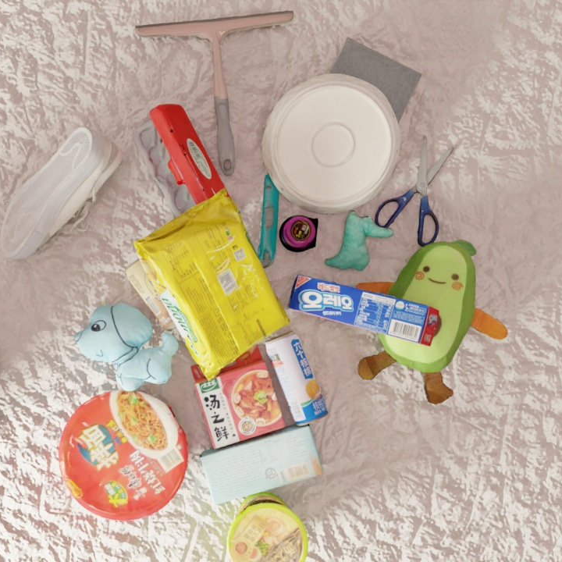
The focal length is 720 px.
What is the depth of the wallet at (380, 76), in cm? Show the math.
Endpoints: (335, 60), (410, 98)
Real size ≈ 12.7 cm
Apparent size = √((410 - 335)² + (98 - 60)²) = 84 px
Depth = focal length × real size / apparent size = 720 × 12.7 / 84 = 108.9 cm
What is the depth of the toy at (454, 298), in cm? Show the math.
Endpoints: (433, 242), (433, 404)
Real size ≈ 23.8 cm
Apparent size = 404 - 242 = 162 px
Depth = focal length × real size / apparent size = 720 × 23.8 / 162 = 105.8 cm
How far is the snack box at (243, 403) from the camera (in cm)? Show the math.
Endpoints: (196, 364), (221, 447)
Real size ≈ 13.1 cm
Apparent size = √((221 - 196)² + (447 - 364)²) = 87 px
Depth = focal length × real size / apparent size = 720 × 13.1 / 87 = 108.4 cm
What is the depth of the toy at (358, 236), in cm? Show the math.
Endpoints: (368, 216), (342, 269)
Real size ≈ 9.0 cm
Apparent size = √((368 - 342)² + (269 - 216)²) = 59 px
Depth = focal length × real size / apparent size = 720 × 9.0 / 59 = 109.8 cm
